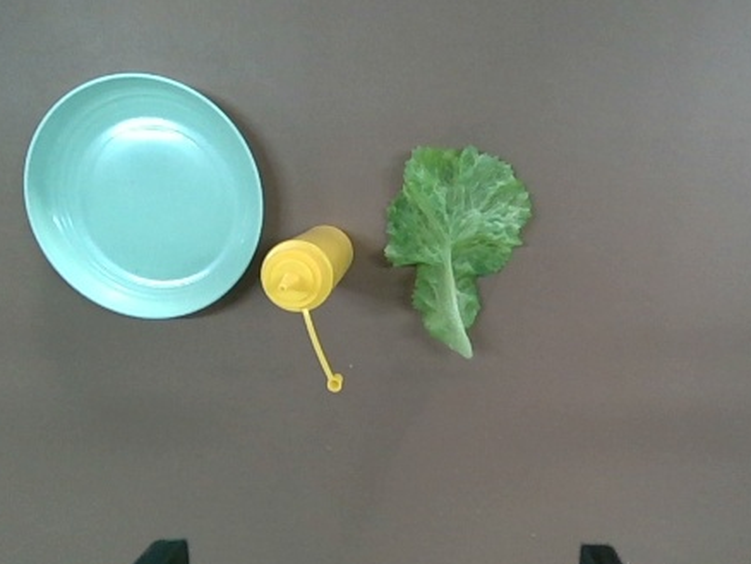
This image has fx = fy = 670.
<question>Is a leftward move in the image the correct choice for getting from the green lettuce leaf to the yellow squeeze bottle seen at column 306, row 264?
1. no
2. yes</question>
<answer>2. yes</answer>
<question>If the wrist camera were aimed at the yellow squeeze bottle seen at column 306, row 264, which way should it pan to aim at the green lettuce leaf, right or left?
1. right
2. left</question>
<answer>1. right</answer>
